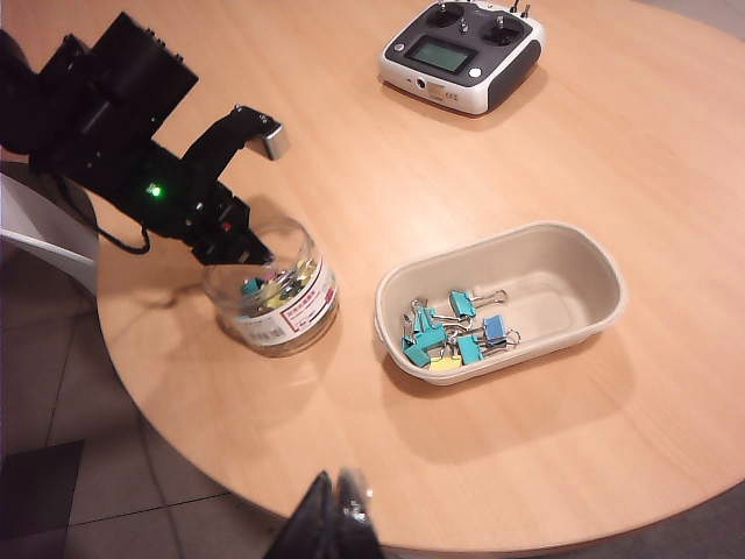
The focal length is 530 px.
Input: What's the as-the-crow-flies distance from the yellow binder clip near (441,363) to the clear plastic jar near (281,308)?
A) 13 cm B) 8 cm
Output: A)
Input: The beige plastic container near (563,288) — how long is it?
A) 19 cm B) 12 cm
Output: A)
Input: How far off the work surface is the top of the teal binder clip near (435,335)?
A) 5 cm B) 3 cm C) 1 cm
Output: B)
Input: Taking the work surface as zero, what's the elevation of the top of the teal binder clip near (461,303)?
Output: 2 cm
